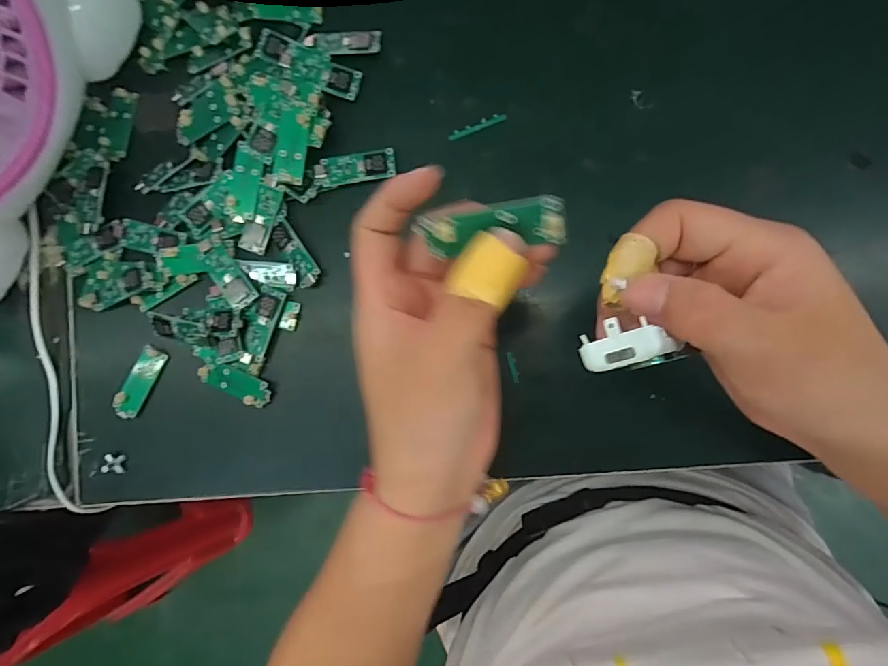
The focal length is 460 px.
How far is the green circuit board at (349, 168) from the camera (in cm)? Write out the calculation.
Opposite edges: (312, 176), (395, 163)
Actual size ≈ 5.4 cm
Size in the image = √((395 - 312)² + (176 - 163)²) = 84 px
Distance = focal length · actual size / size in the image = 460 · 5.4 / 84 = 29.6 cm
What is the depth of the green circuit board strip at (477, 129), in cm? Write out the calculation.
Opposite edges: (448, 139), (505, 115)
Actual size ≈ 3.9 cm
Size in the image = √((505 - 448)² + (139 - 115)²) = 62 px
Distance = focal length · actual size / size in the image = 460 · 3.9 / 62 = 28.9 cm
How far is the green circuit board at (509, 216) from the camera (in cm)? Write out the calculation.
Opposite edges: (413, 229), (565, 212)
Actual size ≈ 5.3 cm
Size in the image = √((565 - 413)² + (229 - 212)²) = 153 px
Distance = focal length · actual size / size in the image = 460 · 5.3 / 153 = 15.9 cm
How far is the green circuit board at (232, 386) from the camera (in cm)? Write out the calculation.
Opposite edges: (199, 368), (270, 402)
Actual size ≈ 5.2 cm
Size in the image = √((270 - 199)² + (402 - 368)²) = 79 px
Distance = focal length · actual size / size in the image = 460 · 5.2 / 79 = 30.3 cm
